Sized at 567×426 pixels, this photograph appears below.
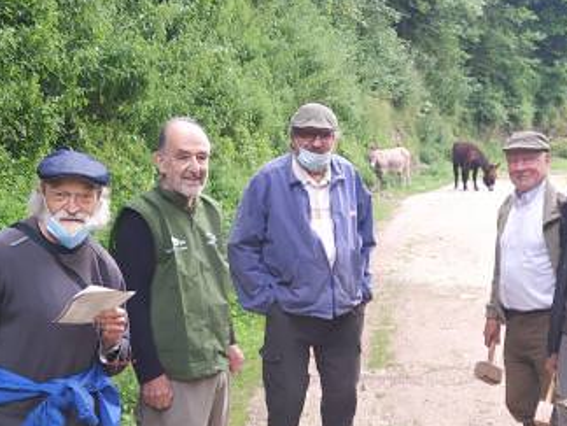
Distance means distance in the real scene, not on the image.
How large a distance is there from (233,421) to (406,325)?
3273 millimetres

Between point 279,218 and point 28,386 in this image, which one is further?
point 279,218

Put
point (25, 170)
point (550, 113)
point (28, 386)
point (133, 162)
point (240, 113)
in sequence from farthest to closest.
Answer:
point (550, 113) > point (240, 113) > point (133, 162) > point (25, 170) > point (28, 386)

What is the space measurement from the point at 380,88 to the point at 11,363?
77.4 feet

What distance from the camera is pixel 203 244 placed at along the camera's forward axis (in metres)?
4.48

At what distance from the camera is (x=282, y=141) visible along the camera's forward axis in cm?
1704

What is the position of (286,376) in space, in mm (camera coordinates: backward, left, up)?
(-5260, -23, -818)

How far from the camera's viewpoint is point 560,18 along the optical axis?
42902 millimetres

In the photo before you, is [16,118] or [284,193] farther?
[16,118]

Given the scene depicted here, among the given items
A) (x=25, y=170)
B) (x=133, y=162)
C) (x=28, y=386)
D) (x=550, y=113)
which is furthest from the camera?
(x=550, y=113)

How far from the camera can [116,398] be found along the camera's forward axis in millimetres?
3831

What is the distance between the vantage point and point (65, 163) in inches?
142

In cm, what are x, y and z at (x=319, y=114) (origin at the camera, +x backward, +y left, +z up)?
(-520, -19, 49)

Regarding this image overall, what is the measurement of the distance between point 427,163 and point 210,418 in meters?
24.9

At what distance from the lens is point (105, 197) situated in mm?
3864

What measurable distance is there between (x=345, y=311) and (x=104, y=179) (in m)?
1.91

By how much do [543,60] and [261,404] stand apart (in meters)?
37.6

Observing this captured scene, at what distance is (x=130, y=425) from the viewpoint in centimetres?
655

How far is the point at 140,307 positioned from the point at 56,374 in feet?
2.35

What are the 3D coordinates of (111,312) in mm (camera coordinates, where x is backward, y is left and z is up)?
(-3704, 587, -344)

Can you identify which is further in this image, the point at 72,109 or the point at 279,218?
the point at 72,109

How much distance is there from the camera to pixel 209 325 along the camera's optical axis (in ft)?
14.4

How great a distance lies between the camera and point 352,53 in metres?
23.5
